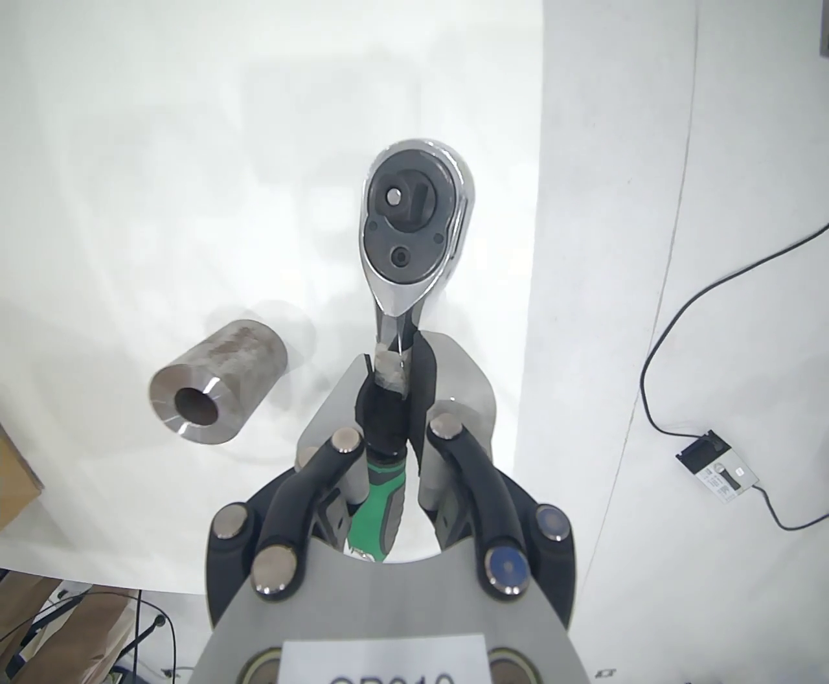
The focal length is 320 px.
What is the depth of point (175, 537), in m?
0.24
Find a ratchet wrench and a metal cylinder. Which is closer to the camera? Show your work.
Ratchet wrench: at (416, 232), depth ≈ 9.0 cm
Metal cylinder: at (217, 389), depth ≈ 11.4 cm
Depths: 9.0 < 11.4
Closer to the camera: ratchet wrench
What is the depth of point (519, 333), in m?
0.16
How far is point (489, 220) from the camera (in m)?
0.13
